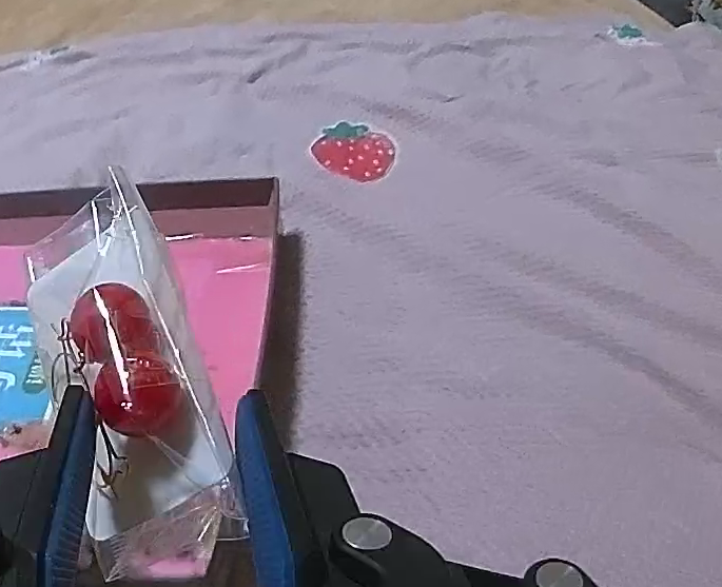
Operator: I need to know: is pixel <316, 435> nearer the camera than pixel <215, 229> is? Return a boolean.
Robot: True
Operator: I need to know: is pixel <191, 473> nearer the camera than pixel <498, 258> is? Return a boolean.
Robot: True
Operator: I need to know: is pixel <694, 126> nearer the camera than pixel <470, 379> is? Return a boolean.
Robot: False
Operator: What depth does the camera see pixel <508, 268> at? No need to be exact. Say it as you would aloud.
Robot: Three hundred thirty-six millimetres.
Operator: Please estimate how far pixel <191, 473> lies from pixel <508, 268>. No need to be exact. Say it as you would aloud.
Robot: Two hundred forty-four millimetres.
